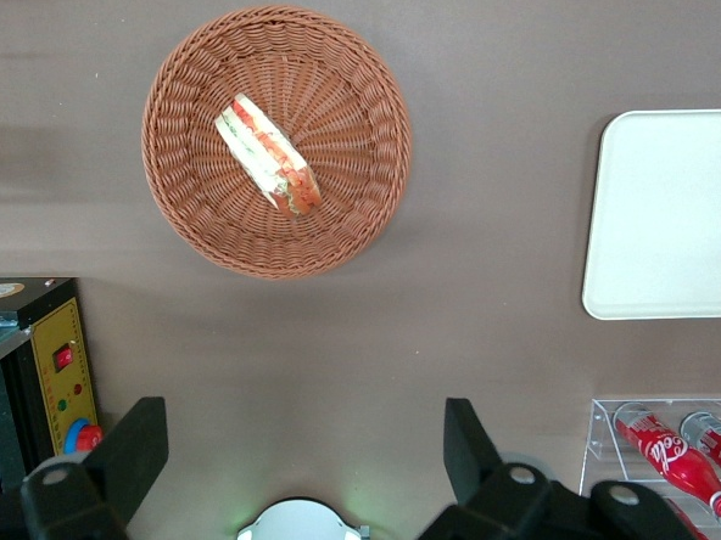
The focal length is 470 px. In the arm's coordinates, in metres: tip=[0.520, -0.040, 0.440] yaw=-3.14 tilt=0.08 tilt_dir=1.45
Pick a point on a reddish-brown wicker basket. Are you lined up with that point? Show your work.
Reddish-brown wicker basket: pixel (194, 206)
Where the gripper would land: (335, 213)
Offset right in the image ~ -0.166 m
Offset up in the image ~ 0.013 m
Image right, in the arm's axes = (cos(yaw), sin(yaw)) = (cos(-3.14), sin(-3.14)) = (-1.000, -0.002)
Image up, in the arm's axes = (-sin(yaw), cos(yaw)) = (0.002, -1.000)
Move = offset right * image right + offset up * image up = -0.166 * (-1.000, -0.002) + 0.013 * (0.002, -1.000) = (0.166, -0.013) m
Target = tip + move = (0.520, -0.040) + (0.166, -0.013) = (0.686, -0.053) m
Length of the move = sqrt(0.166**2 + (-0.013)**2) = 0.167 m
Lined up (within 0.02 m)? 0.167 >= 0.02, so no
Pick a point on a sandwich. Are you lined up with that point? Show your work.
Sandwich: pixel (264, 152)
Where the gripper would land: (335, 213)
Offset right in the image ~ -0.067 m
Offset up in the image ~ 0.076 m
Image right, in the arm's axes = (cos(yaw), sin(yaw)) = (cos(-3.14), sin(-3.14)) = (-1.000, -0.002)
Image up, in the arm's axes = (-sin(yaw), cos(yaw)) = (0.002, -1.000)
Move = offset right * image right + offset up * image up = -0.067 * (-1.000, -0.002) + 0.076 * (0.002, -1.000) = (0.067, -0.076) m
Target = tip + move = (0.520, -0.040) + (0.067, -0.076) = (0.587, -0.116) m
Length of the move = sqrt(0.067**2 + (-0.076)**2) = 0.101 m
Lined up (within 0.02 m)? 0.101 >= 0.02, so no
